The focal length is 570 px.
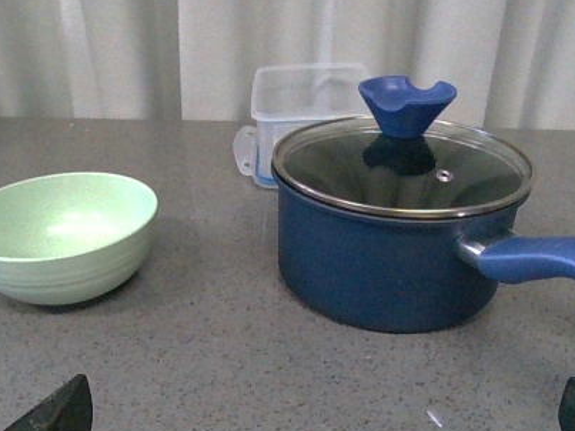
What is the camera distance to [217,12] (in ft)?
2.285

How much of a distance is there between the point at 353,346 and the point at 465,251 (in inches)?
3.52

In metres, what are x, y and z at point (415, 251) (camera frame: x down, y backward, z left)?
(0.021, -0.324, -0.073)

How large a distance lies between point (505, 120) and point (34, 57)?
62.4 centimetres

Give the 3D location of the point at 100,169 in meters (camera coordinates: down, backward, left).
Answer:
(-0.050, -0.617, 0.203)

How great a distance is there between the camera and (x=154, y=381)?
0.316m

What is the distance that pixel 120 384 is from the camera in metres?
0.313

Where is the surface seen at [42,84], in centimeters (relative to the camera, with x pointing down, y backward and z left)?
(-17.6, -77.2, 33.2)

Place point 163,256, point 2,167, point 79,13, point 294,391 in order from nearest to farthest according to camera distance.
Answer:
point 294,391
point 163,256
point 2,167
point 79,13

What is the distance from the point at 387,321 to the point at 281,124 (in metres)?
0.242

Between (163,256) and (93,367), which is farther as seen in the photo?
(163,256)

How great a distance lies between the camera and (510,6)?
69.7cm

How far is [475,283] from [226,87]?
1.590ft

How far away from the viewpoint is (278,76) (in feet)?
2.411

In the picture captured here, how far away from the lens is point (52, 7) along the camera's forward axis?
2.350 feet

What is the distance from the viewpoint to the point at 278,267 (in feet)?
1.368

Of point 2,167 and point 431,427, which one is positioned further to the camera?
point 2,167

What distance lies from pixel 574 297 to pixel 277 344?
0.215m

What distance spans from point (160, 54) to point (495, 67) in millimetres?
425

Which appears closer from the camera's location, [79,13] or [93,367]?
[93,367]

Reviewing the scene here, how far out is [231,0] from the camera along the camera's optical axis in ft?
2.265

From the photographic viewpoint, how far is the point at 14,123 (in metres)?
0.764

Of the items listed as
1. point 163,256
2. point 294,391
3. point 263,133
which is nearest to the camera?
point 294,391
